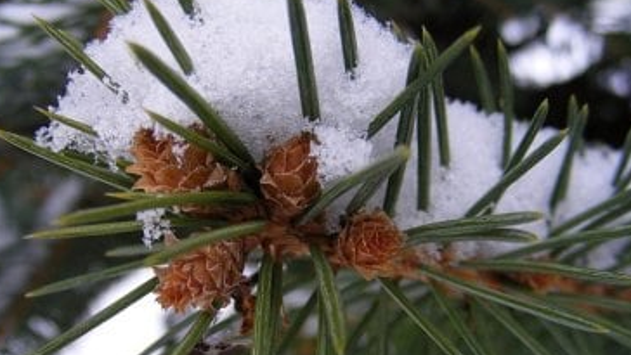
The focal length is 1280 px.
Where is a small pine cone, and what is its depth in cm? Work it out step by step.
Pixel: (177, 167)
Edges: (132, 154), (240, 182)
Span in pixels = √((240 - 132)² + (182 - 154)²) = 112 px
Actual span ≈ 1.0 cm
Distance from the camera = focal length × actual span / span in pixels = 1280 × 1.0 / 112 = 11.4 cm
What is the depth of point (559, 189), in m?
0.15
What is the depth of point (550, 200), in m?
0.15
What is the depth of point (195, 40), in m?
0.12
